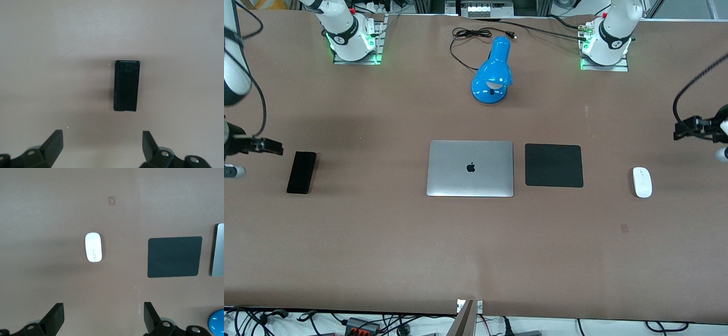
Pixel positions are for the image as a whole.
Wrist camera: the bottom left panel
Relative to the hand, does the mouse @ x=93, y=248 fall on the left or right?
left
If the hand keeps moving straight where it points, how far until the fingertips are level with the mouse @ x=93, y=248 in millimetres?
about 354 millimeters
If I want the jaws centered on the mouse @ x=93, y=248 vertically in the wrist view, how far up or down do I go in millimetres?
up 52 millimeters
